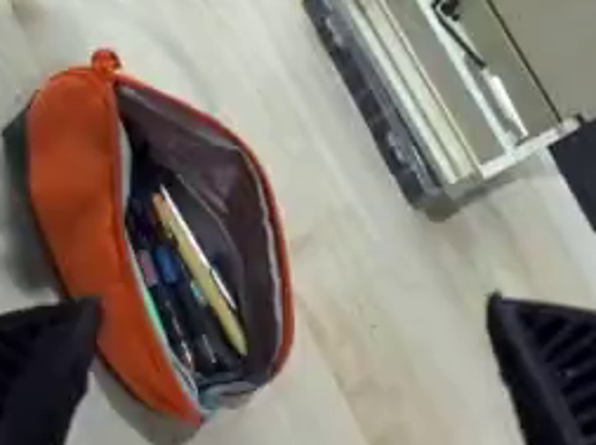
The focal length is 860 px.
Along its longest axis, the bag @ (147,189) measures 217 mm.
The distance between the camera and the bag @ (147,189) comes out to 529 mm.
The bag @ (147,189) is roughly 131 mm across.
